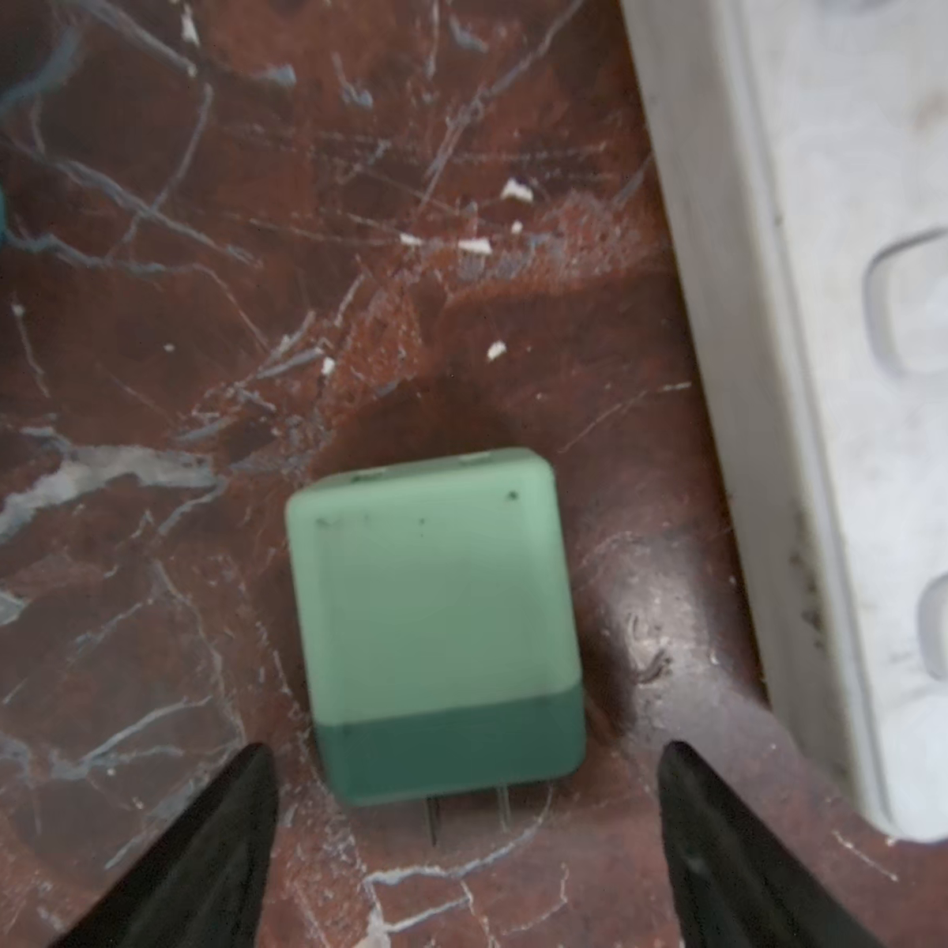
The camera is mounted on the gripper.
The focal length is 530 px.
[request] If the image were flipped left-to-right, on which side of the mint-green plug would the white power strip be, left or right?
[reply] left
[request] If the mint-green plug and the white power strip traded places in a tray, with the mint-green plug moving to where the white power strip is, which way in the image would the mint-green plug move, left or right?
[reply] right
